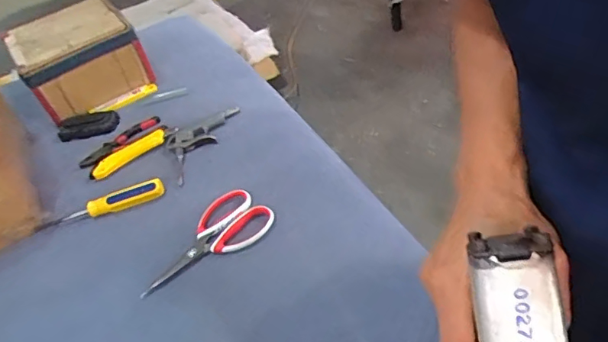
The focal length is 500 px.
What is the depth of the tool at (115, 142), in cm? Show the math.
Opposite edges: (79, 166), (158, 117)
Actual size across the line of sight ≈ 16.6 cm
Size in pixels = sqrt((158 - 79)^2 + (166 - 117)^2) = 93 px
Depth = focal length * actual size / size in pixels = 500 * 16.6 / 93 = 89.2 cm
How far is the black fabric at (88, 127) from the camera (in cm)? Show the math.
Opposite edges: (57, 132), (120, 119)
Actual size across the line of sight ≈ 11.7 cm
Size in pixels = sqrt((120 - 57)^2 + (132 - 119)^2) = 64 px
Depth = focal length * actual size / size in pixels = 500 * 11.7 / 64 = 91.4 cm
